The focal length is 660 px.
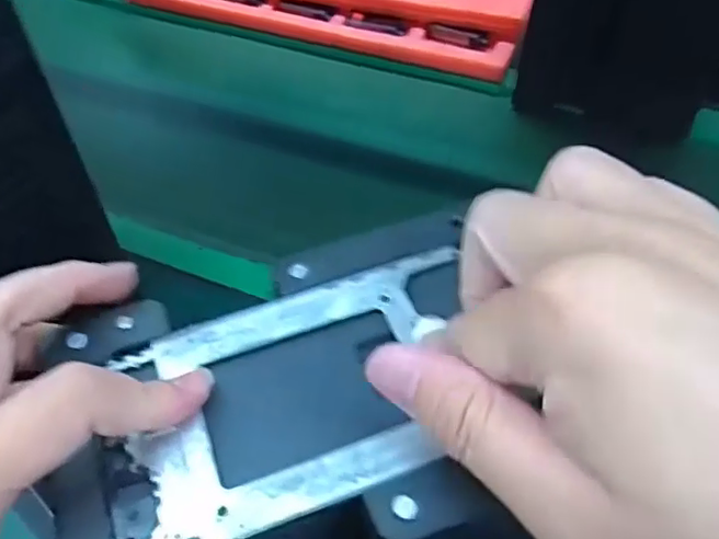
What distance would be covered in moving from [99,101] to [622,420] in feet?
3.13

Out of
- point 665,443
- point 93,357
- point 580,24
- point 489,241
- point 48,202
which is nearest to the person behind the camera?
point 665,443

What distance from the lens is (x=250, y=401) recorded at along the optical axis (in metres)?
0.21

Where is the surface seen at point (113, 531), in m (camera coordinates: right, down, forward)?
(-0.069, 0.074, 0.183)

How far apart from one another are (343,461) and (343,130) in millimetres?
736

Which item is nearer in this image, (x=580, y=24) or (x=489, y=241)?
(x=489, y=241)

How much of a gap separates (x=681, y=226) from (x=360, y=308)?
11.0 centimetres

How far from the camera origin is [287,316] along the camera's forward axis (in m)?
0.23

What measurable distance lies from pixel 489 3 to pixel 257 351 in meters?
0.71

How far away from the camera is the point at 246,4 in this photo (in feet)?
2.91

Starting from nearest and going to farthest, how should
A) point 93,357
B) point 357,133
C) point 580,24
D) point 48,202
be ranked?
1. point 93,357
2. point 48,202
3. point 580,24
4. point 357,133

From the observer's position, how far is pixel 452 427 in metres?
0.16

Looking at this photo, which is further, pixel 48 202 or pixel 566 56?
pixel 566 56

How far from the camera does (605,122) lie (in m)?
0.75

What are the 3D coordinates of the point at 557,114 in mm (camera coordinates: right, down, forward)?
(229, -181, 771)

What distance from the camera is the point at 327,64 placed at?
0.87 metres

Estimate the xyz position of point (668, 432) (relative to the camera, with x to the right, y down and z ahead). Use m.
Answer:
(0.057, 0.030, 0.125)

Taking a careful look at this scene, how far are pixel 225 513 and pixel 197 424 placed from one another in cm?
3.0

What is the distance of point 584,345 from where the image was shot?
13.3 centimetres

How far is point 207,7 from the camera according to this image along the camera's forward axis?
90.0 centimetres

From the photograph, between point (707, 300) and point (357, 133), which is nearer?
point (707, 300)

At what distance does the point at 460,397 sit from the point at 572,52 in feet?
2.15

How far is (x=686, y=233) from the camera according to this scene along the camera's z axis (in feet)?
0.51
